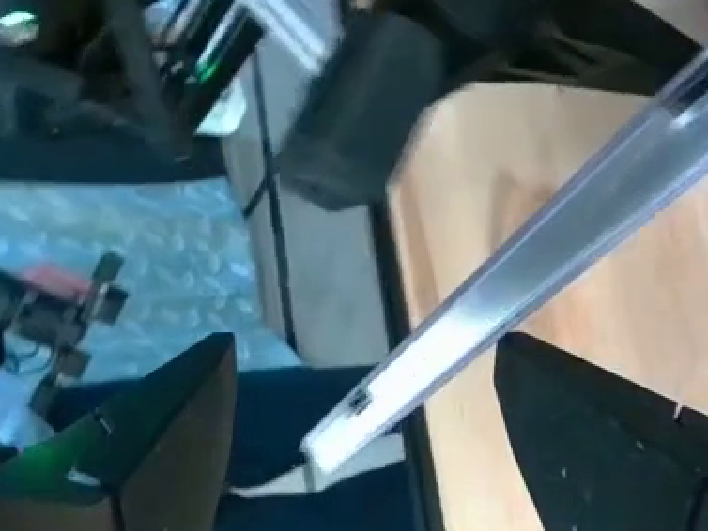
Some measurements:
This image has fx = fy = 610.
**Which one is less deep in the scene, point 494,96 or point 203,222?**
It's point 494,96.

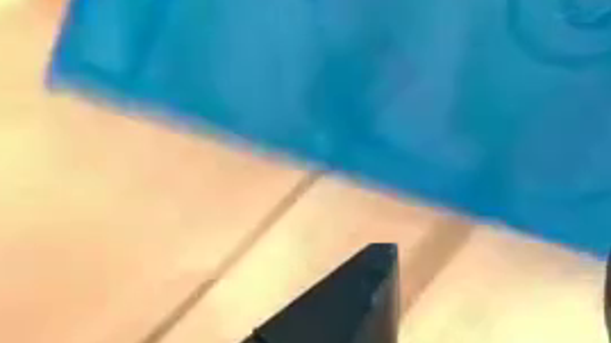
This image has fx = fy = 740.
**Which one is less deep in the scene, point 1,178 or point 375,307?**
It's point 375,307.

